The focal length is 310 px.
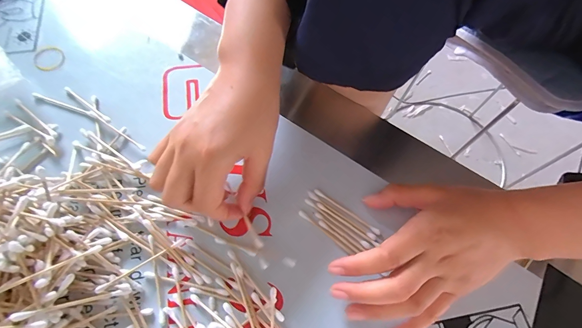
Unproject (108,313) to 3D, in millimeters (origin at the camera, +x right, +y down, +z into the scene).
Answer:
(-143, 117, 246)

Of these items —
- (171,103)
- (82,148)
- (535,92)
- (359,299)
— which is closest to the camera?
(359,299)

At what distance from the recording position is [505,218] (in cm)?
24.6

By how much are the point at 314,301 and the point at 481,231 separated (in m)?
0.146

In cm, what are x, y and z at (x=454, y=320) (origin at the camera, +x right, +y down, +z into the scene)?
(13.6, 13.0, 26.1)

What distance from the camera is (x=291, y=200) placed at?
11.62 inches

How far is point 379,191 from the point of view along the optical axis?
294 mm

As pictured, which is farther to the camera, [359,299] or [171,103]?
[171,103]

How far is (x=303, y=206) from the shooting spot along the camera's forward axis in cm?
29.3

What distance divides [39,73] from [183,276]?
273mm

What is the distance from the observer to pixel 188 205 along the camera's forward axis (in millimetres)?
247

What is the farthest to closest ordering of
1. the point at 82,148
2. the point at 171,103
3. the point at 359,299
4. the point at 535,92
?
the point at 535,92 > the point at 171,103 > the point at 82,148 > the point at 359,299

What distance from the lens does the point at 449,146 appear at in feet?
2.792

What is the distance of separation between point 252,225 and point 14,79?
26.7 centimetres

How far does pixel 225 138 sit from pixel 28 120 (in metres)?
0.225

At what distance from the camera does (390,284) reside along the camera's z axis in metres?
0.227

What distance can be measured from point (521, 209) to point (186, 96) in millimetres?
325

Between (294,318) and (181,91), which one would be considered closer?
(294,318)

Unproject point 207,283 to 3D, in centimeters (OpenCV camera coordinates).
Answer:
(-6.9, 9.9, 25.9)

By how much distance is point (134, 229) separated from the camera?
0.910ft

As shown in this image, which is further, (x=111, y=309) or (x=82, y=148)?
(x=82, y=148)

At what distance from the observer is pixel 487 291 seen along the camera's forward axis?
27.0 cm

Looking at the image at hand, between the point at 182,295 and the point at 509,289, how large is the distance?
0.921 ft
